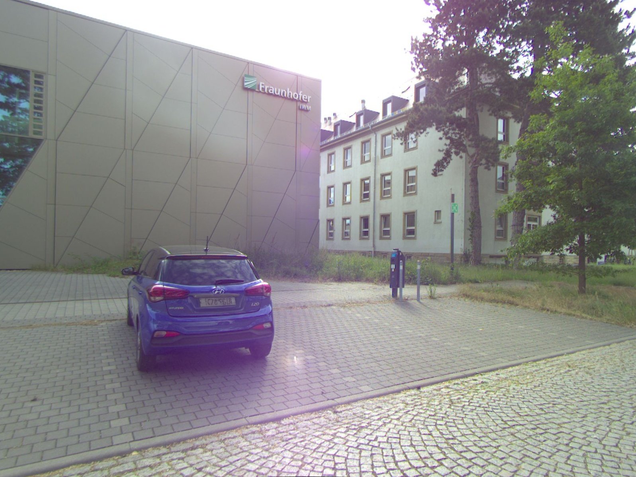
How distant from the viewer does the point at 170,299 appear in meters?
4.45

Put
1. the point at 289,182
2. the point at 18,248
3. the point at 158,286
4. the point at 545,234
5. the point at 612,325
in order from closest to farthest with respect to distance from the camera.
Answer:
the point at 158,286, the point at 612,325, the point at 545,234, the point at 18,248, the point at 289,182

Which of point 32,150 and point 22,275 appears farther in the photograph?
point 32,150

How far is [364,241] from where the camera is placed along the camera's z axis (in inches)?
1448

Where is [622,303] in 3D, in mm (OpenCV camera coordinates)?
(7143, 1462, 9344)

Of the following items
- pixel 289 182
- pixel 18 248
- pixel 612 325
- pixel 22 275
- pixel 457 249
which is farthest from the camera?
pixel 457 249

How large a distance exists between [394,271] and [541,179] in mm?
5975

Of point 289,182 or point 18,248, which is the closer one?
point 18,248

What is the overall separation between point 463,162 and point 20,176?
25.3 metres

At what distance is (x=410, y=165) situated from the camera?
3199 cm

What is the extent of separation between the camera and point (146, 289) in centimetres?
458

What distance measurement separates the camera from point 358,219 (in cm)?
3768

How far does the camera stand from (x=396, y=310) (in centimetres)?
907

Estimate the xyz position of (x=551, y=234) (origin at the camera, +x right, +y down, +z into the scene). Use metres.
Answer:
(6.90, -0.11, 11.74)

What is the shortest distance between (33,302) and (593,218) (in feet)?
46.2

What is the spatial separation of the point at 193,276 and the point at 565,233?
10680mm

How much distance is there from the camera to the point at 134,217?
16.7 metres

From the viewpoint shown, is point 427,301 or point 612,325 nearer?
point 612,325

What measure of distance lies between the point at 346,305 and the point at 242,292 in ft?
16.3

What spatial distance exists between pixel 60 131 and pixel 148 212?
174 inches

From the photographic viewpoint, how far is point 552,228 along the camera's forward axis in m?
11.3

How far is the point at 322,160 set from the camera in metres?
43.3

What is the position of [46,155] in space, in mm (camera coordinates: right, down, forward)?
(-10549, -3109, 14978)
